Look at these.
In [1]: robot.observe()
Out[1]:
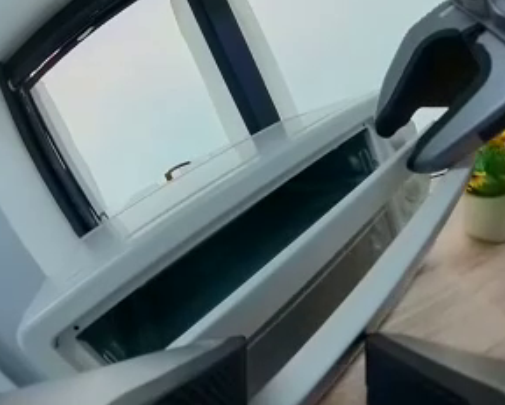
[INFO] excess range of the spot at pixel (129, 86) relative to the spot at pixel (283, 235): 689 mm.
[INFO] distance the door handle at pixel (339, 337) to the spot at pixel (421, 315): 282 mm.
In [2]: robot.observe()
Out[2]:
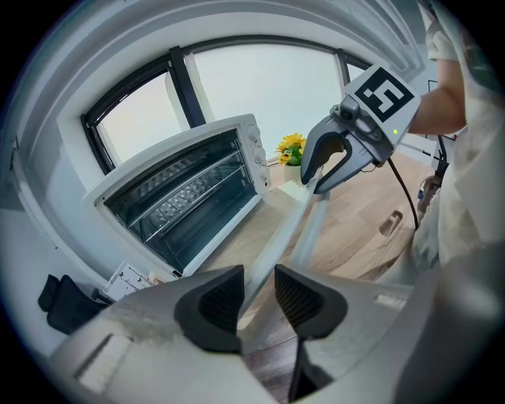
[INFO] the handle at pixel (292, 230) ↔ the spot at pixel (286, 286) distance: 65 mm.
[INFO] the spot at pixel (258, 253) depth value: 259 mm.
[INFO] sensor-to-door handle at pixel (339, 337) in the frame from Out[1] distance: 92 mm.
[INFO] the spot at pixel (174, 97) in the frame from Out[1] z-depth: 974 mm.
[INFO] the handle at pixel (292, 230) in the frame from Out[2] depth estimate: 137 mm.
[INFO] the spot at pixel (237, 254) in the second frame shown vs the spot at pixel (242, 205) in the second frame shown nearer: The spot at pixel (237, 254) in the second frame shown.
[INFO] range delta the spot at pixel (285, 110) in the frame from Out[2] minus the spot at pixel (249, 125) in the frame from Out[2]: 575 mm.
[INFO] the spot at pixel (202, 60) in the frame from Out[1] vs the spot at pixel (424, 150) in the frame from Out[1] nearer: The spot at pixel (424, 150) in the frame from Out[1].
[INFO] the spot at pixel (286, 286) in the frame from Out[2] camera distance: 89 mm.
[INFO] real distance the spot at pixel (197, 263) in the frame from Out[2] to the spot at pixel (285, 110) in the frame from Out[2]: 1213 mm.
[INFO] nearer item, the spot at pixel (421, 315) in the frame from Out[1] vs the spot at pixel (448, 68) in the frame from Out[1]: The spot at pixel (448, 68) in the frame from Out[1].
